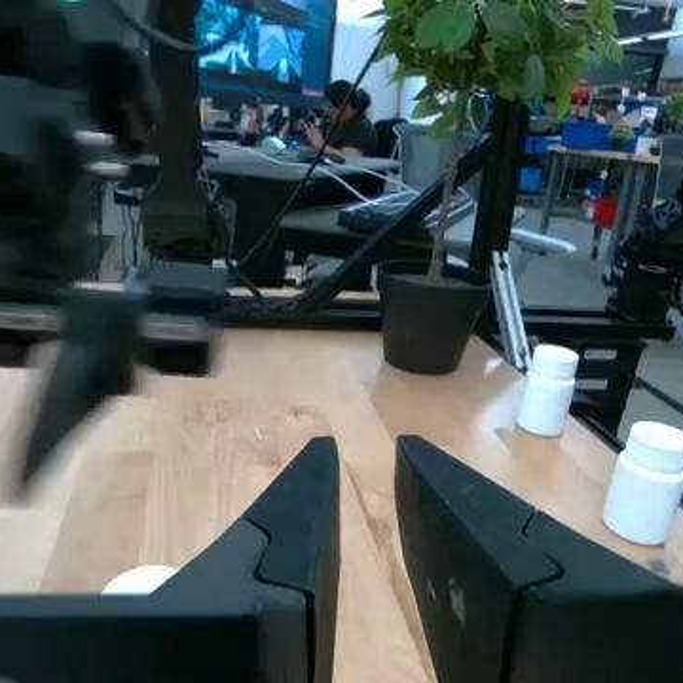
Sweeping right in the camera image, does the gripper travel away from or toward the bottle at (647, 484)?
Toward.
If you had to point to where the white cap at (661, 446) is, would you point right or left of centre?
Right.
To get the bottle at (647, 484) centred in the shot as soon as possible, should the camera turn left or right?
Right.
